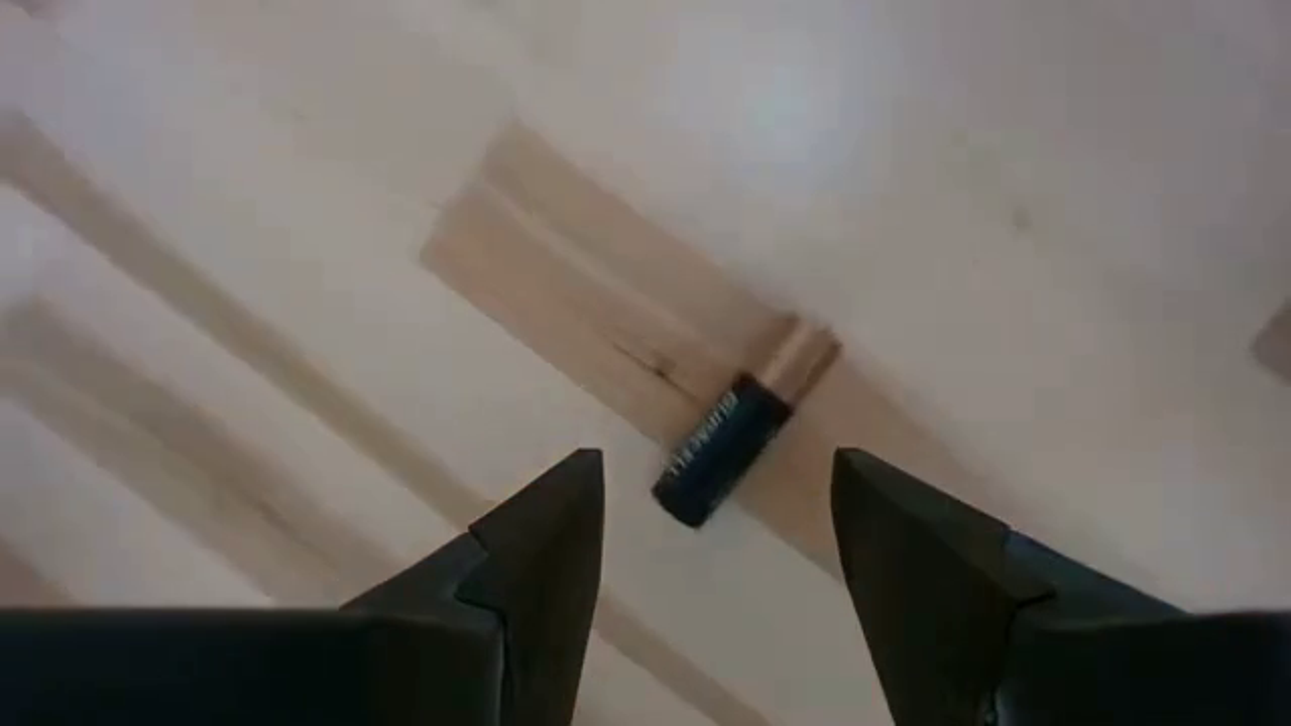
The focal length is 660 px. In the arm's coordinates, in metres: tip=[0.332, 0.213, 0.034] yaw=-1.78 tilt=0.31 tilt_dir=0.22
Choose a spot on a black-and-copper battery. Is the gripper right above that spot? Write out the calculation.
Black-and-copper battery: at (737, 428)
Going straight down, the gripper lands at: (722, 449)
Offset right in the picture ≈ 0.003 m
Offset up in the picture ≈ 0.005 m
Picture right, in the arm's axes = (cos(yaw), sin(yaw)) = (cos(-1.78), sin(-1.78)) = (-0.208, -0.978)
Picture up, in the arm's axes = (-sin(yaw), cos(yaw)) = (0.978, -0.208)
Move = offset right × picture right + offset up × picture up = 0.003 × (-0.208, -0.978) + 0.005 × (0.978, -0.208) = (0.004, -0.004) m
Target = tip + move = (0.332, 0.213) + (0.004, -0.004) = (0.336, 0.209) m
Length of the move = √(0.004² + (-0.004)²) = 0.006 m
Lined up (within 0.02 m)? 0.006 < 0.02, so yes
